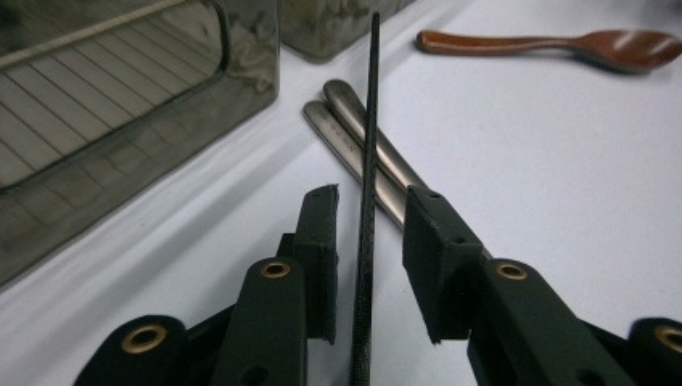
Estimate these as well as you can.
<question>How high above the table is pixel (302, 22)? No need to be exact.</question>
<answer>Measured up from the table, pixel (302, 22) is at 22 mm.</answer>
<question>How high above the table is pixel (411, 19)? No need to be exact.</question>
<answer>Pixel (411, 19) is 0 mm above the table.</answer>
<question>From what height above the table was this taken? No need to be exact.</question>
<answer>The lens's height over the table is 119 mm.</answer>
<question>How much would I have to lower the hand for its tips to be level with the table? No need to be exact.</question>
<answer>To bring its tips level with the table, the hand must descend 25 mm.</answer>
